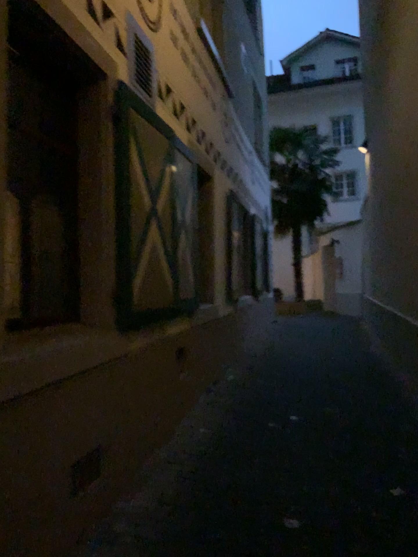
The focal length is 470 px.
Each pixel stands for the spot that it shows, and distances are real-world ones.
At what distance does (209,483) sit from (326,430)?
1307mm

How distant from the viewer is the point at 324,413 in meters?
4.20

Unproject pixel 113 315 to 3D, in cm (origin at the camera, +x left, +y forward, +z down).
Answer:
(57, 279, 26)

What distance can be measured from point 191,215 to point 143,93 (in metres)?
1.38

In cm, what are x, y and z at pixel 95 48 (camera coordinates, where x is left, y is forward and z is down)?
(63, 261, -126)

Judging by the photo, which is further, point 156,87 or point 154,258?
point 156,87

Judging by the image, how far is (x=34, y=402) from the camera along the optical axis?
1.98m

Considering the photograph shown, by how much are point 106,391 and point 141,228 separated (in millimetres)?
1067

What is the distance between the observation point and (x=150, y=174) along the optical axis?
3264 mm

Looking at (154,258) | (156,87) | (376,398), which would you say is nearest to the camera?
(154,258)

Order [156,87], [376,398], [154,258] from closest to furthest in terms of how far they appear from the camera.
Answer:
[154,258]
[156,87]
[376,398]

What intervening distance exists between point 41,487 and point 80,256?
128cm

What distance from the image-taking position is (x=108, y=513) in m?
2.58

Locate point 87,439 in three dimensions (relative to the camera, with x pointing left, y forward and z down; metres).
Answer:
(0.63, 2.42, 0.87)

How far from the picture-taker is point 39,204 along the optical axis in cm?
252

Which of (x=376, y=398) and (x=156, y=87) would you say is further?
(x=376, y=398)

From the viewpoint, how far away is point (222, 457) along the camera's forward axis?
327 centimetres

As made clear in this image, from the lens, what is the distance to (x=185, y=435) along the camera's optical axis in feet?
12.0

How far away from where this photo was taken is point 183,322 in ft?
13.9

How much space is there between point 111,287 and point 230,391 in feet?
8.33

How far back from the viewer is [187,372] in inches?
174

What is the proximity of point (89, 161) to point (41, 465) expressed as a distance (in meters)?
1.69
